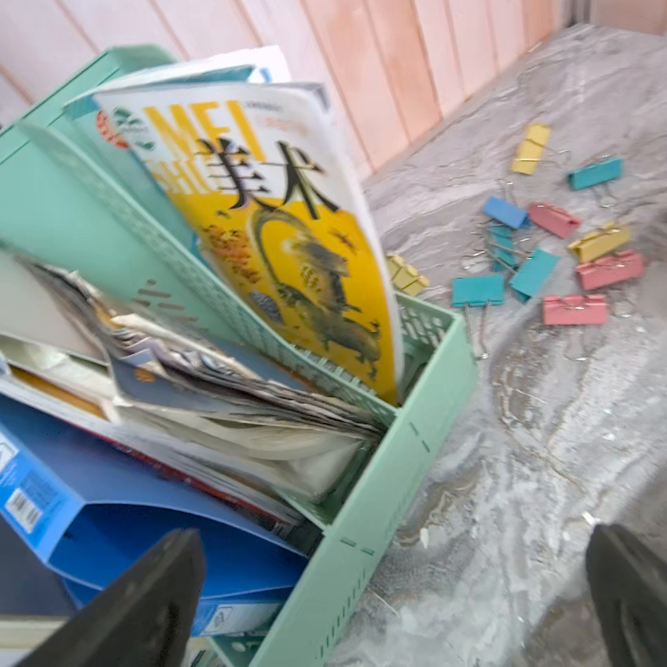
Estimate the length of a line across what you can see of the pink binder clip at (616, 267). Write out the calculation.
True size ≈ 5.6 cm
Opposite edges: (580, 278), (643, 260)
Size in the image = √((643 - 580)² + (278 - 260)²) = 66 px
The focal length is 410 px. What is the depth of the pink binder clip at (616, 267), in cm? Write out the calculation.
Depth = focal length · true size / size in the image = 410 · 5.6 / 66 = 34.8 cm
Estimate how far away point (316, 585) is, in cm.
24.2
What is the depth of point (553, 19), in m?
0.650
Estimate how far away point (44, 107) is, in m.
0.277
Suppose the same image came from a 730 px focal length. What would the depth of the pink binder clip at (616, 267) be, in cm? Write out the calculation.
Depth = focal length · true size / size in the image = 730 · 5.6 / 66 = 61.9 cm
